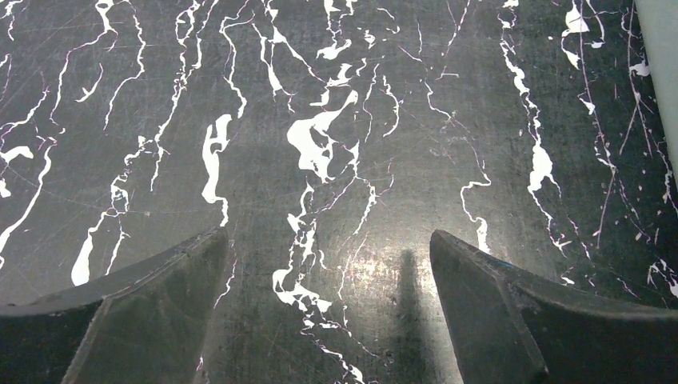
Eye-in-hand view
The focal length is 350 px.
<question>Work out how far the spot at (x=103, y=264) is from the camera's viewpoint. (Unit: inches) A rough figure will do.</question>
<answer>7</answer>
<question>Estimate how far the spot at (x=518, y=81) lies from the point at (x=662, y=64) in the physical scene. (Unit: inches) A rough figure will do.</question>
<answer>3</answer>
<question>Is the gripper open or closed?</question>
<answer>The gripper is open.</answer>
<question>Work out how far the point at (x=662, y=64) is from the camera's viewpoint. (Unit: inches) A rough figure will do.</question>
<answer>8</answer>
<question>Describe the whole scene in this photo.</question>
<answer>A dark, slightly shiny surface with a white marble-like vein pattern fills most of the view. Two dark gripper fingers reach in from the bottom corners, and part of a smooth, pale grey-green object shows at the upper right edge.</answer>
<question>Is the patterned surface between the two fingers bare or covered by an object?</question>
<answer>Bare</answer>
